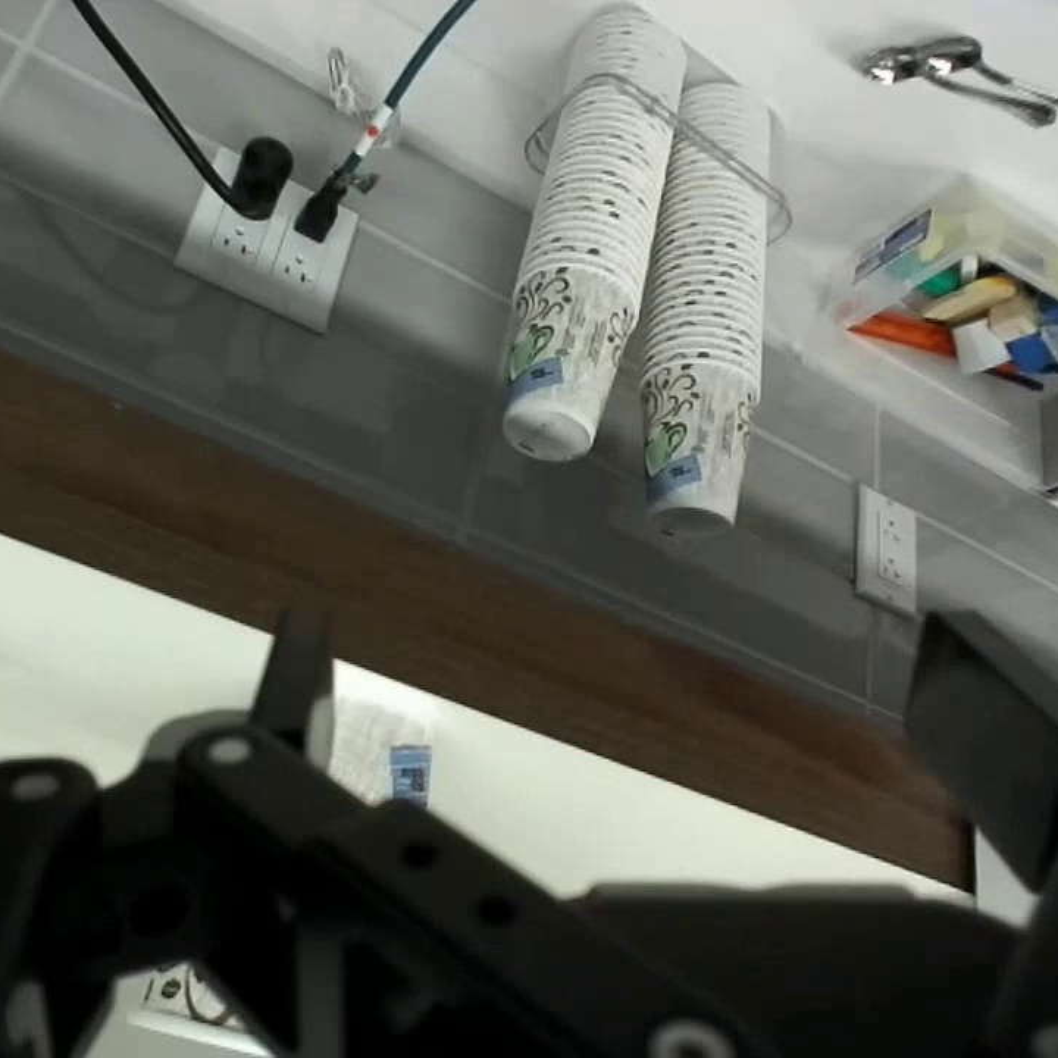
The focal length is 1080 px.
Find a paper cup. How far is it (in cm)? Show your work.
Position in the image: (692, 394)
Edge pixels: (697, 360), (697, 535)
Size in the image = 535 − 360 = 175 px
Actual size ≈ 12.4 cm
Distance from the camera = focal length × actual size ÷ size in the image = 1080 × 12.4 ÷ 175 = 76.5 cm
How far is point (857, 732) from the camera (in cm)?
43.8
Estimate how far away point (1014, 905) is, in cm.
42.0
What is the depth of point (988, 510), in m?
1.06
